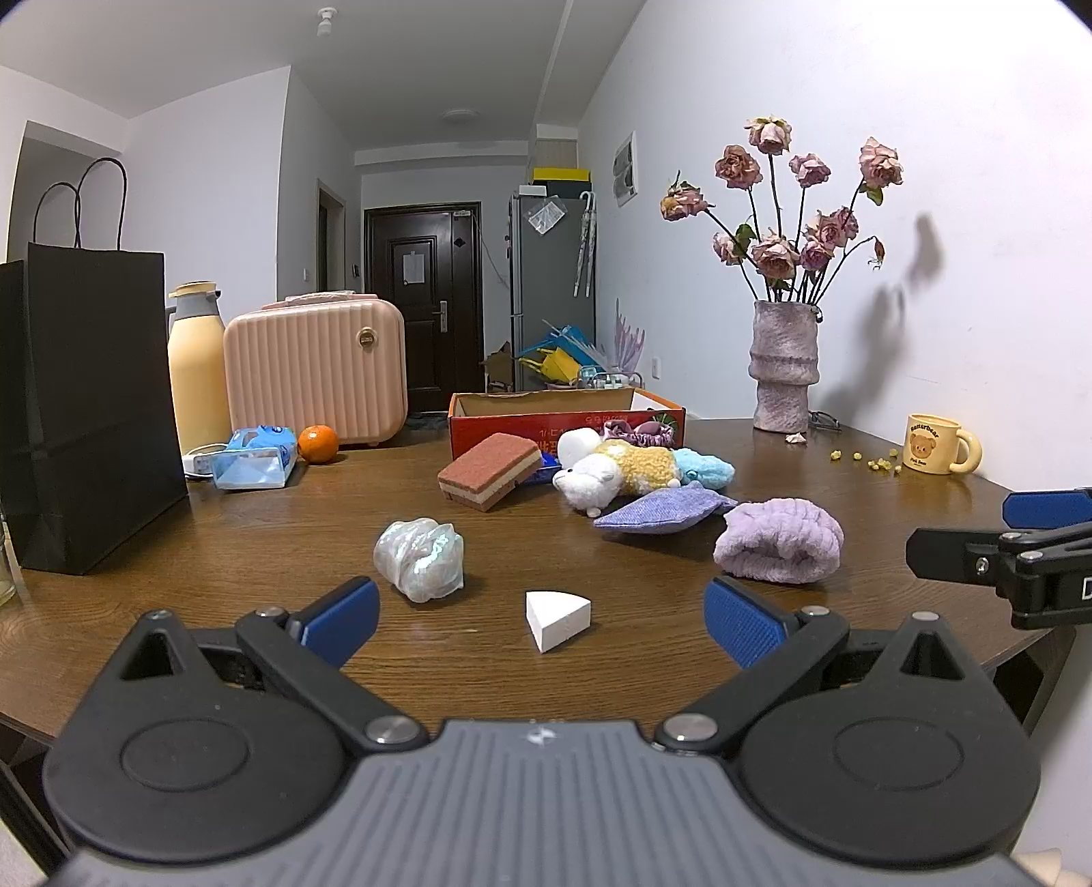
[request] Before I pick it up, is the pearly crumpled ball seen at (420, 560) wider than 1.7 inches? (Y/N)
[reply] Y
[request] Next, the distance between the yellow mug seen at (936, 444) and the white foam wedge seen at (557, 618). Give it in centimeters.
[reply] 65.9 centimeters
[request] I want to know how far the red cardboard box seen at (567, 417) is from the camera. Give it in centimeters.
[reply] 68.2 centimeters
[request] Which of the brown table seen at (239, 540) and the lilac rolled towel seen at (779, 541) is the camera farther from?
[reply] The brown table
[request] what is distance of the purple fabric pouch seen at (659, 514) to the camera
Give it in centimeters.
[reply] 41.9 centimeters
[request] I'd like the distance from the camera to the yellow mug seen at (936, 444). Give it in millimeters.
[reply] 598 millimeters
